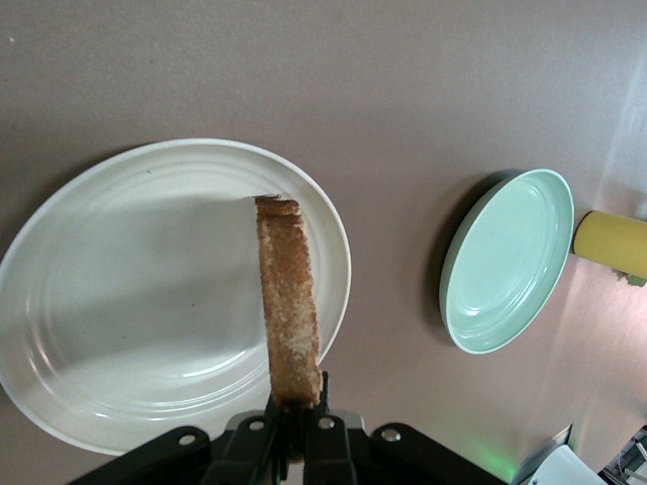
the bread slice at pixel <286, 275> maximum length	6.9 cm
the bread slice at pixel <286, 275> distance to camera	11.9 cm
width of the bread slice at pixel <286, 275> in scene	1.5 cm
